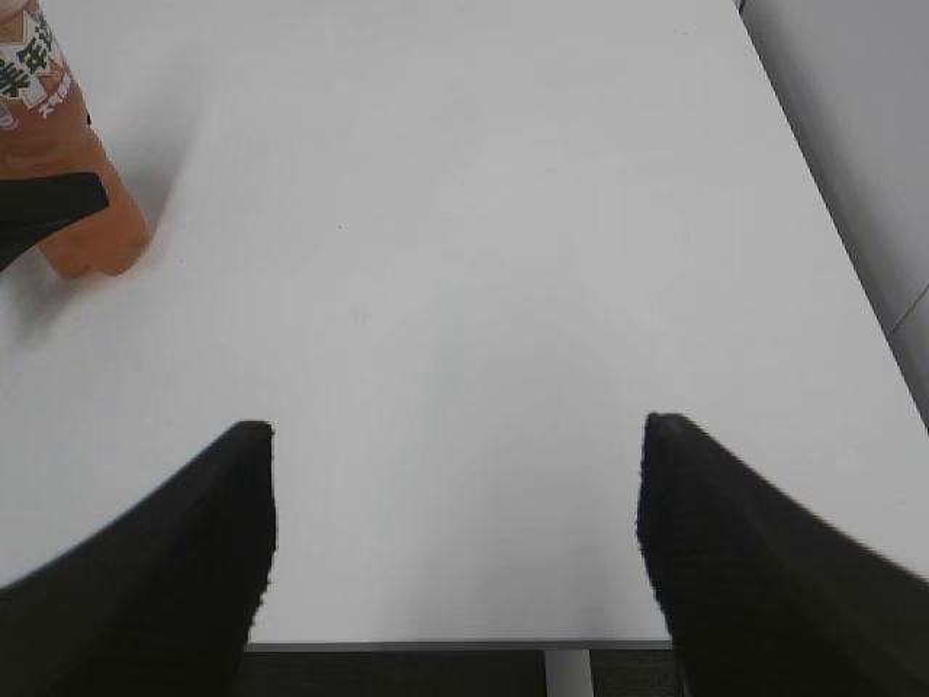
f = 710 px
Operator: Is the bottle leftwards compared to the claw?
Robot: yes
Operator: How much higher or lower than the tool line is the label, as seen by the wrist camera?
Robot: up: 3.5 cm
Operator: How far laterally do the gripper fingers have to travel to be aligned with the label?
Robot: left: 20.4 cm
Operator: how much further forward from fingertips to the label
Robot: approximately 27.7 cm
